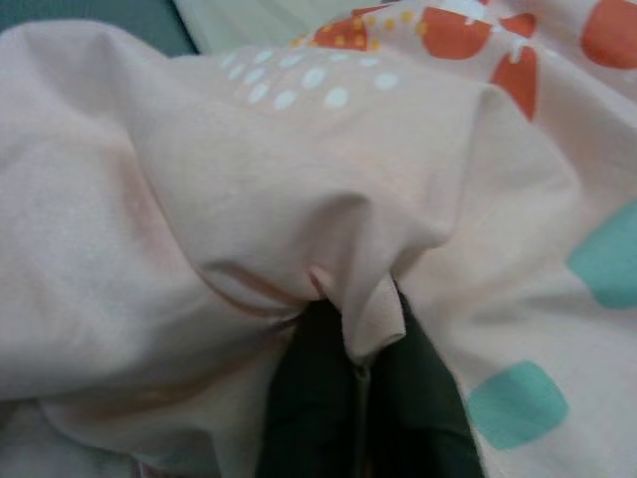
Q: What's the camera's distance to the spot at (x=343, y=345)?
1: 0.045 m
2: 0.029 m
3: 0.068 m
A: 3: 0.068 m
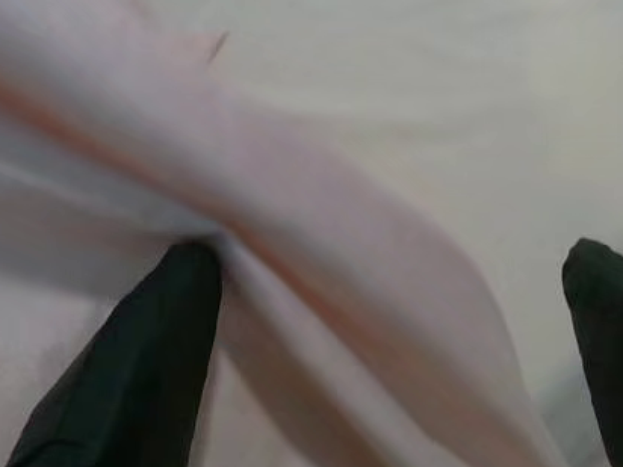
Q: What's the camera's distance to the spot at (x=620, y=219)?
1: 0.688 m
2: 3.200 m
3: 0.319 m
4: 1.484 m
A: 3: 0.319 m
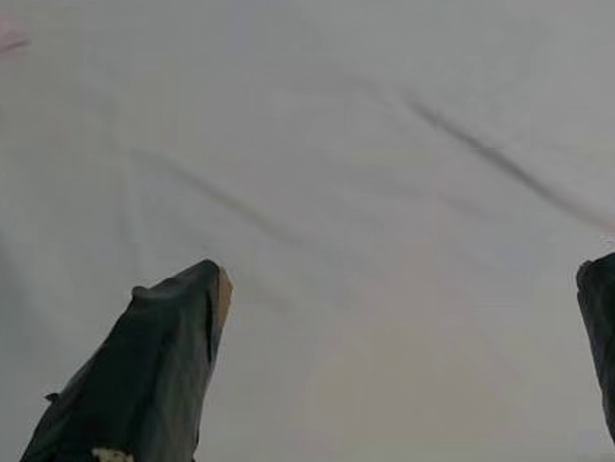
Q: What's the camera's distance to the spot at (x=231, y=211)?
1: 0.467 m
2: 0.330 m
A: 1: 0.467 m
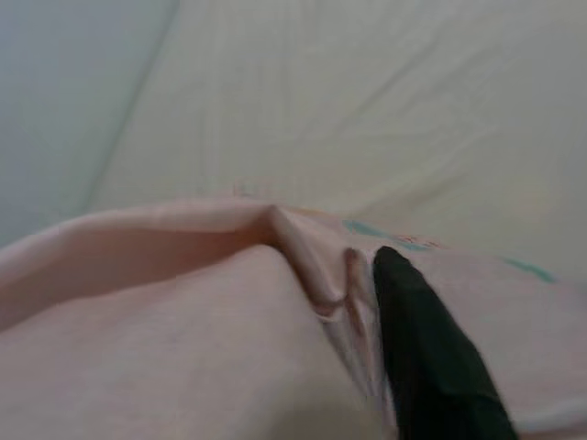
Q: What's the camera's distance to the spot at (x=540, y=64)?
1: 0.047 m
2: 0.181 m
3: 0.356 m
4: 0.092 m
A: 3: 0.356 m
